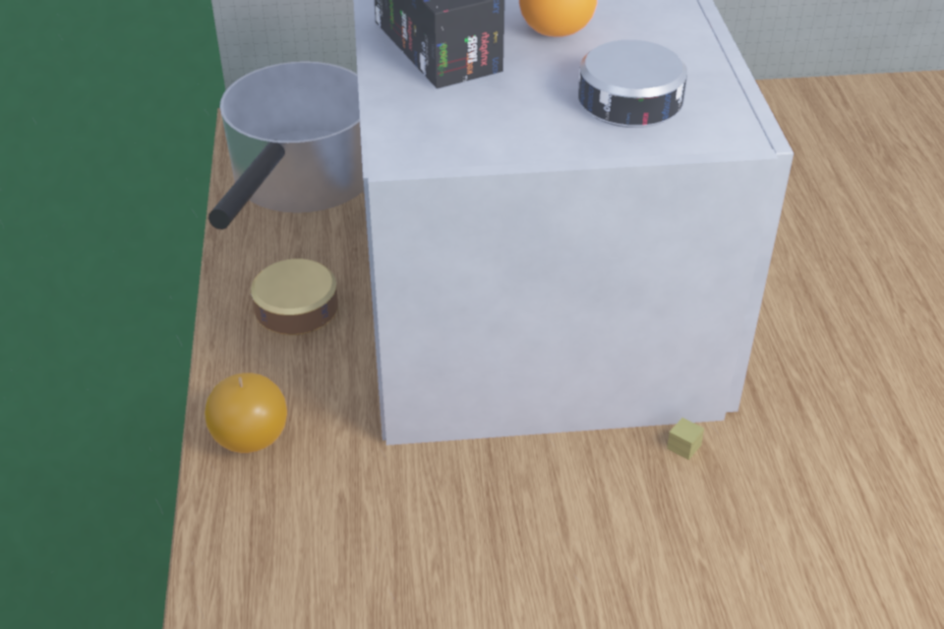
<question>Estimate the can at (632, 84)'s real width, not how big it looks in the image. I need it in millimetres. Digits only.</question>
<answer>82</answer>
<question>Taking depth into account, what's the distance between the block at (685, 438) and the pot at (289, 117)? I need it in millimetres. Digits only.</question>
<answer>660</answer>
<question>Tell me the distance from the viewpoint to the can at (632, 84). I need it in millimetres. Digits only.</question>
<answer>925</answer>
